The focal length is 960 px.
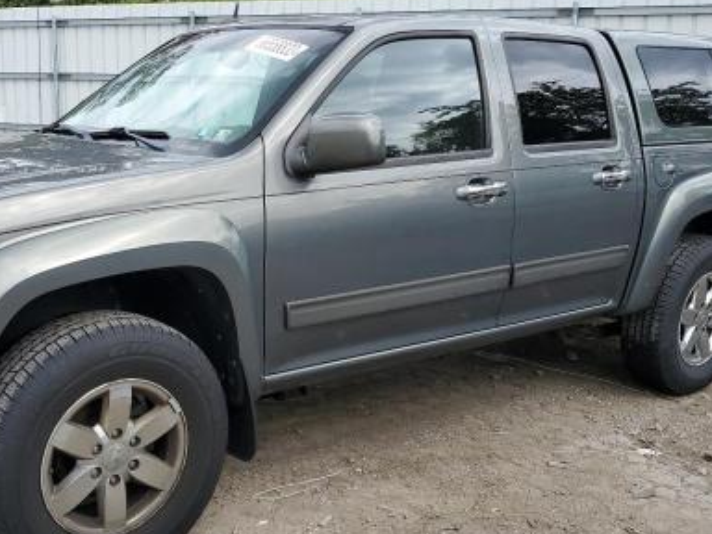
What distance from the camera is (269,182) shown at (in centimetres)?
323

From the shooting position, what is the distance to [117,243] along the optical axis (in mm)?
2840

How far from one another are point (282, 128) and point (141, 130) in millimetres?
655

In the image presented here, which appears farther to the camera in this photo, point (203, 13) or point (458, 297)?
point (203, 13)

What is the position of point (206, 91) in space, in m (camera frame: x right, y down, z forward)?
(-0.58, -0.67, 3.69)

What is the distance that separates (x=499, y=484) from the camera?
3.84m

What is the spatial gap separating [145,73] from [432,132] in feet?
4.32

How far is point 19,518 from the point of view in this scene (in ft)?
8.70

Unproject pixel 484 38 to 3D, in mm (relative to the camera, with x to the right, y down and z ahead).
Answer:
(526, -941, 4036)

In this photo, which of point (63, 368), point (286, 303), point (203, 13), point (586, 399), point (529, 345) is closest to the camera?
point (63, 368)

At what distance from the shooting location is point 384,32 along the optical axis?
367cm

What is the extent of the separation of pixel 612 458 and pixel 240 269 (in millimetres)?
1989

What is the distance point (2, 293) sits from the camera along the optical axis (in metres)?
2.60

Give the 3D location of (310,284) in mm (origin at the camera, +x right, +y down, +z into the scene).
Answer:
(-160, 62, 3354)

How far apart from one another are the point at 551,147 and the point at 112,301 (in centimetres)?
201

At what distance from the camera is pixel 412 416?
4550 mm

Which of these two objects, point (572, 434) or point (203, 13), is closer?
point (572, 434)

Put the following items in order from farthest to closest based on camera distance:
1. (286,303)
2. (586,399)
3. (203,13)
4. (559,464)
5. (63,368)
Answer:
(203,13)
(586,399)
(559,464)
(286,303)
(63,368)

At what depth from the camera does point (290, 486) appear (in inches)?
147

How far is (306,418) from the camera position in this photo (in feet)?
14.6

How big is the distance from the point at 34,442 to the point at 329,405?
2136mm

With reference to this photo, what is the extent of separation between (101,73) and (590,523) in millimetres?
12254

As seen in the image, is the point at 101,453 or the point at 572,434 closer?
the point at 101,453
